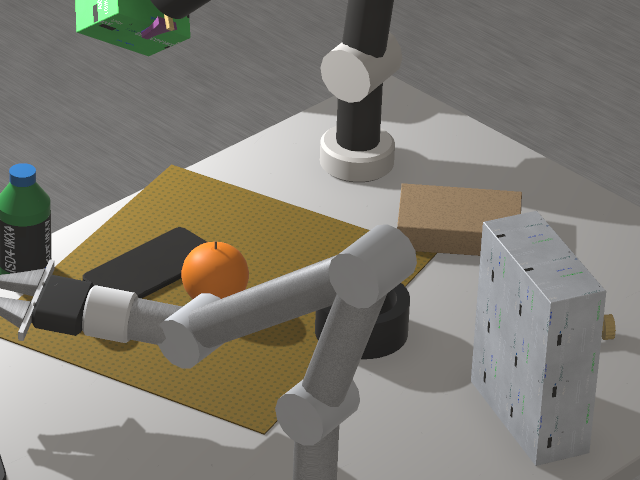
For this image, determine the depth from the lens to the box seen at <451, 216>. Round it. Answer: 3.5 m
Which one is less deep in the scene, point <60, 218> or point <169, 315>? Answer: Point <169, 315>
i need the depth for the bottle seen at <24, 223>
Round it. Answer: 3.4 m
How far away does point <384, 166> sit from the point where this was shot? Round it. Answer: 3.7 m
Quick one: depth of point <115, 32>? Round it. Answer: 3.8 m
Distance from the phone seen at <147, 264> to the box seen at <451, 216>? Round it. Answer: 0.4 m
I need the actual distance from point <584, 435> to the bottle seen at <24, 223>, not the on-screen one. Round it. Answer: 0.7 m
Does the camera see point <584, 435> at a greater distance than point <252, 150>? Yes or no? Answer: No
